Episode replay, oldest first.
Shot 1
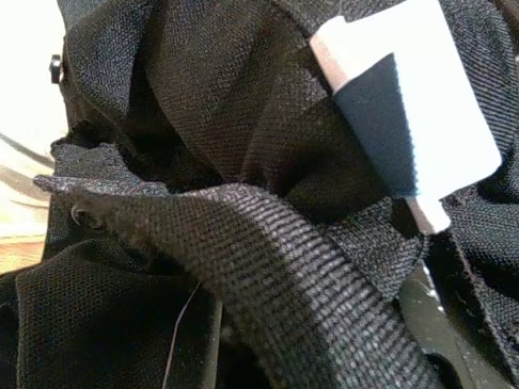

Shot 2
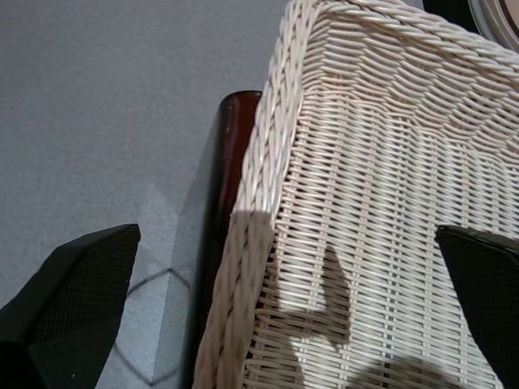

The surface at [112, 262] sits 9.1 cm from the camera.
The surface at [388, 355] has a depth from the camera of 19.1 cm.
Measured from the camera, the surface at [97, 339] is 8.2 cm away.
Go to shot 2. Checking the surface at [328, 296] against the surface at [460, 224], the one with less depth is the surface at [328, 296].
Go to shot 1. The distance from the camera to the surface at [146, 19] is 10.2 cm.
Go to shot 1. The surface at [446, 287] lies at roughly 8.2 cm from the camera.
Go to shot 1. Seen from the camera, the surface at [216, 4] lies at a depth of 9.1 cm.
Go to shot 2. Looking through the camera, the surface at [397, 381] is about 18.8 cm away.
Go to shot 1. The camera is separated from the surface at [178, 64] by 9.8 cm.
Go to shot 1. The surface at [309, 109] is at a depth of 7.4 cm.
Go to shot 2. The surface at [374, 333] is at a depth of 19.3 cm.
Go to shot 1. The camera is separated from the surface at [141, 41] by 10.5 cm.
